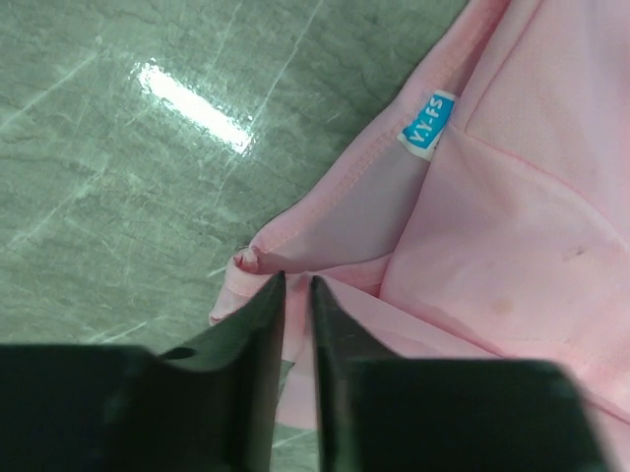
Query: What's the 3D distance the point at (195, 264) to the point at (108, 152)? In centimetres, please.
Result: About 6.1 centimetres.
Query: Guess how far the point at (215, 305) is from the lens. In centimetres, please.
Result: About 19.7 centimetres.
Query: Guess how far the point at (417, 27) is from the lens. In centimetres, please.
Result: About 13.3 centimetres.
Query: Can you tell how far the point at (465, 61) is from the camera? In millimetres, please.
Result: About 133 millimetres.
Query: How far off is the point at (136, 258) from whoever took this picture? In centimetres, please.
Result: About 18.3 centimetres.
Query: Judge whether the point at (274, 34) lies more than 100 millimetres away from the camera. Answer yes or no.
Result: Yes.
